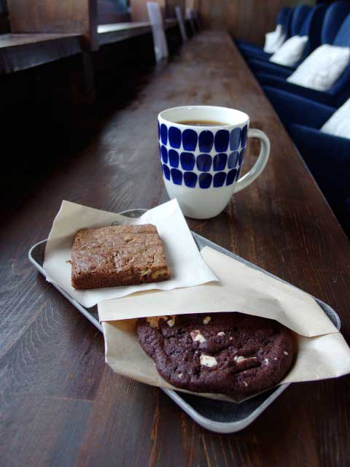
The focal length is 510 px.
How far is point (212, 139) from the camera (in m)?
0.438
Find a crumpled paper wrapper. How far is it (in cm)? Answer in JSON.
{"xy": [97, 218], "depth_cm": 43.7}
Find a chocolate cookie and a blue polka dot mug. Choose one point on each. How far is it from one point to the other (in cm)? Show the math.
Chocolate cookie: at (218, 352), depth ~ 31.5 cm
Blue polka dot mug: at (206, 157), depth ~ 44.8 cm
Offset in the image plane ~ 14.1 cm
Depth offset = 44.8 - 31.5 = 13.3 cm
Distance = sqrt(offset in the image plane**2 + depth offset**2) = sqrt(14.1**2 + 13.3**2) = 19.4 cm
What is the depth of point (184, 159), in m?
0.453
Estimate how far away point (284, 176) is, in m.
0.609
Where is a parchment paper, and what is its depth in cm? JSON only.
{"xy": [227, 299], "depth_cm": 34.1}
